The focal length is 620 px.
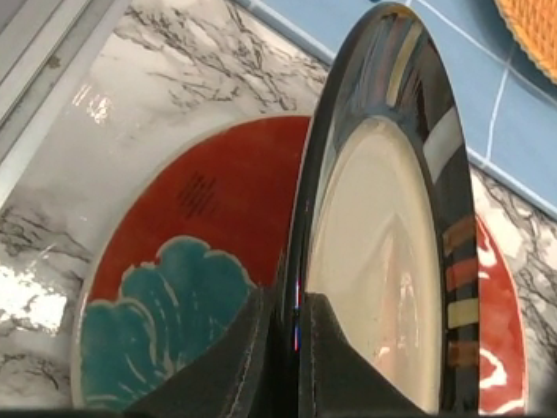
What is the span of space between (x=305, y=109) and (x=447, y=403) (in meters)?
0.166

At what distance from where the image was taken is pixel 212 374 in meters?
0.092

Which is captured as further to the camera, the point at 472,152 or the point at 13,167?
the point at 472,152

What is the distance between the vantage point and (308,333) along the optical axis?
0.362 feet

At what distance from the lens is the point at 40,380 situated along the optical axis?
251mm

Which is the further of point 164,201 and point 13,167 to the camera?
point 13,167

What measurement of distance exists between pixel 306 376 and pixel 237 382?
0.010m

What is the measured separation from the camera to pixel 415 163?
0.235m

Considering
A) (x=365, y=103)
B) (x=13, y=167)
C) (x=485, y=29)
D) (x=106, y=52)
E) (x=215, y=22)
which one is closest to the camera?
(x=365, y=103)

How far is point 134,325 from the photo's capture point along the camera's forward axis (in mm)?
241

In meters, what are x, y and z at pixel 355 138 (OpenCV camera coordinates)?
(0.025, -0.022, 0.195)

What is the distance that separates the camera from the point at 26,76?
0.301 metres

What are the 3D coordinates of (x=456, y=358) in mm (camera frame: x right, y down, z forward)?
(79, 67, 268)

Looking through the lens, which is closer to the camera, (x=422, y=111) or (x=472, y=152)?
(x=422, y=111)

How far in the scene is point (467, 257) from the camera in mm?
275

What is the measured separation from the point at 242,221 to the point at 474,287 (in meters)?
0.109

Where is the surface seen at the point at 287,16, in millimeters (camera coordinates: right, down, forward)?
(6, -105, 340)

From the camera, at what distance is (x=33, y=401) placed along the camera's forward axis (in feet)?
0.816

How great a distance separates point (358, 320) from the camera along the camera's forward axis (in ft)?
0.656

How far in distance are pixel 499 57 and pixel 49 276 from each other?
1.013ft

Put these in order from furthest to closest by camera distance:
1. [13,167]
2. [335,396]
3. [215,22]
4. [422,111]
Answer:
1. [215,22]
2. [13,167]
3. [422,111]
4. [335,396]

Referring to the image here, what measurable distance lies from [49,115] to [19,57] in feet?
0.134

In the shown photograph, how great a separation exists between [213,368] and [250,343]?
1.2 centimetres
